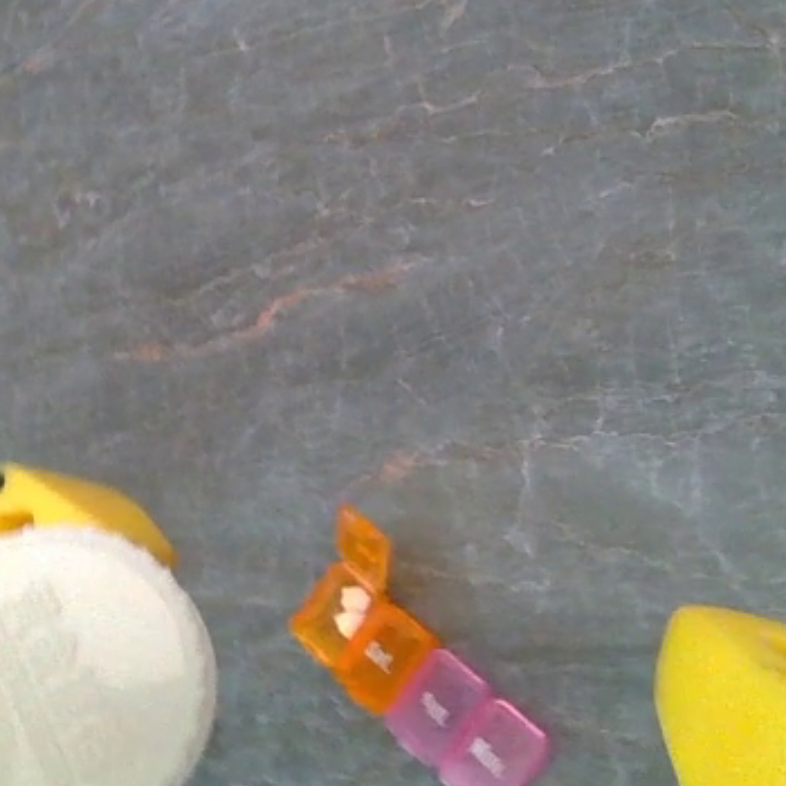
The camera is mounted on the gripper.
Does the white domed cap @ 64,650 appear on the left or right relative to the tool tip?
Left
